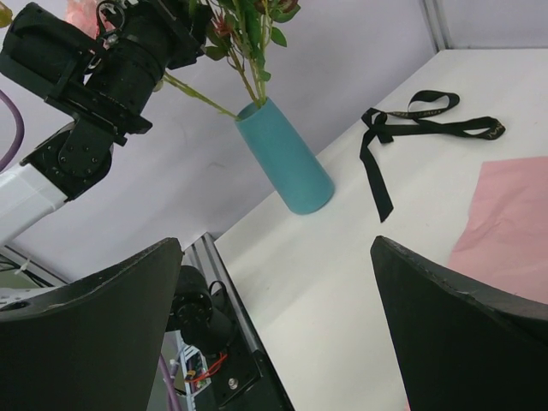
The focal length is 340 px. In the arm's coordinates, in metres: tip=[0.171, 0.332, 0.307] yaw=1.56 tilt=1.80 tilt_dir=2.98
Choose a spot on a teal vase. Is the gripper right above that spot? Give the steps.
Teal vase: pixel (297, 175)
Where the gripper would land: below the image
Offset right in the image ≈ -0.070 m
Offset up in the image ≈ 0.394 m
Image right, in the arm's axes = (cos(yaw), sin(yaw)) = (cos(1.56), sin(1.56)) = (0.011, 1.000)
Image up, in the arm's axes = (-sin(yaw), cos(yaw)) = (-1.000, 0.011)
Move = offset right × image right + offset up × image up = -0.070 × (0.011, 1.000) + 0.394 × (-1.000, 0.011) = (-0.395, -0.066) m
Goal = tip + move = (0.171, 0.332) + (-0.395, -0.066) = (-0.224, 0.266) m
Length of the move = √((-0.395)² + (-0.066)²) = 0.400 m
Lined up (within 0.02 m)? 0.400 ≥ 0.02, so no
